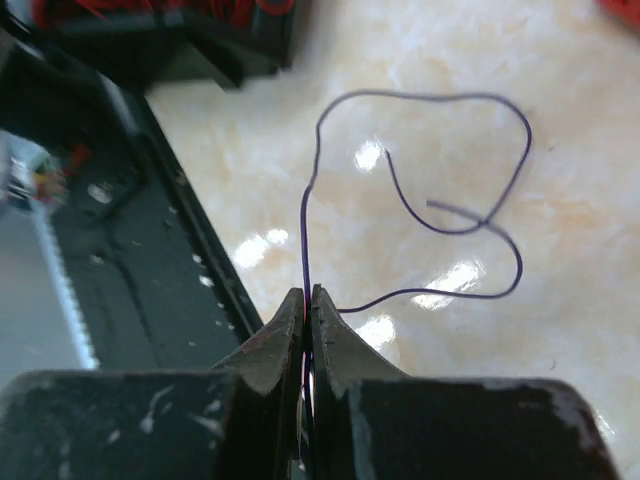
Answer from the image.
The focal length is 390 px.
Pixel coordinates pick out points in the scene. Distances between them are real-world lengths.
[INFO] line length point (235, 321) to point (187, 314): 3.8 centimeters.
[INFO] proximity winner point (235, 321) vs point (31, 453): Point (31, 453).
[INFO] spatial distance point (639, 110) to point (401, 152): 11.7 centimeters.
